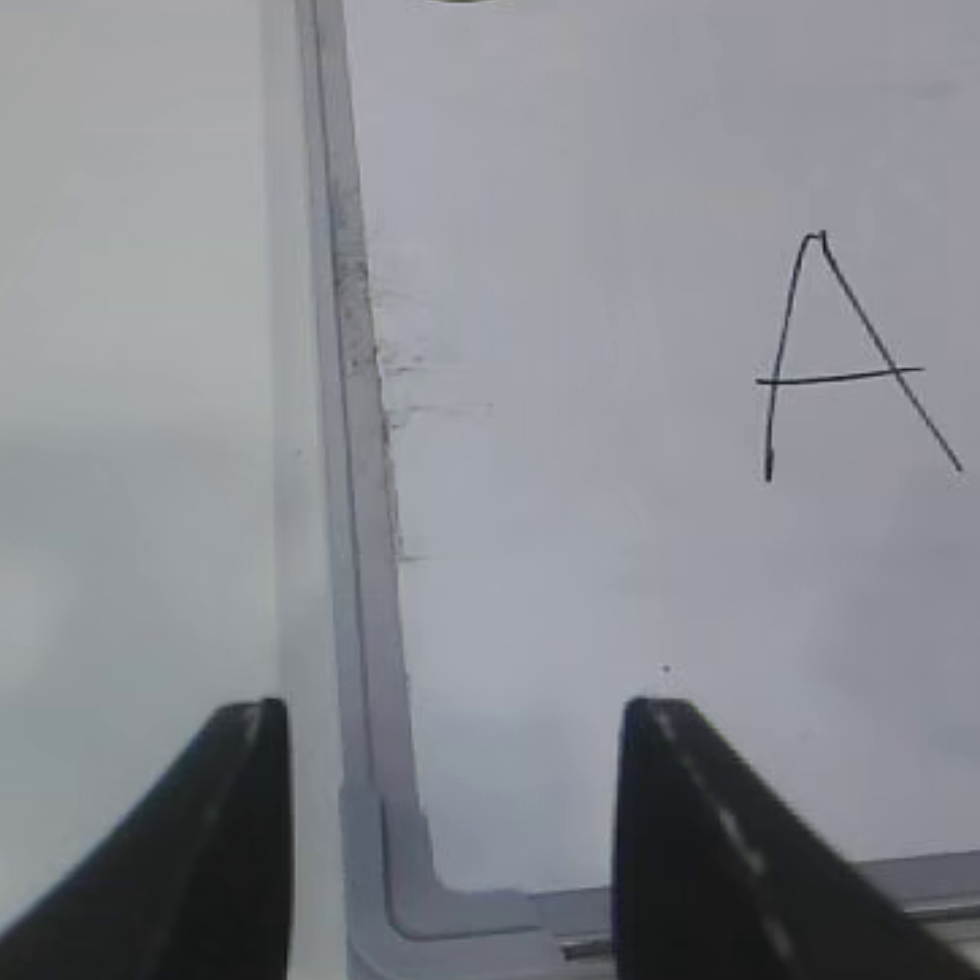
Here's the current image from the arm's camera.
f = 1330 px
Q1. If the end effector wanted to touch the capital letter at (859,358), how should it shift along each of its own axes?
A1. Right: 4.9 in, then down: 1.8 in, then forward: 11.0 in.

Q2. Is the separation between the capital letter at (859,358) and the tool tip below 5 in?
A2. No.

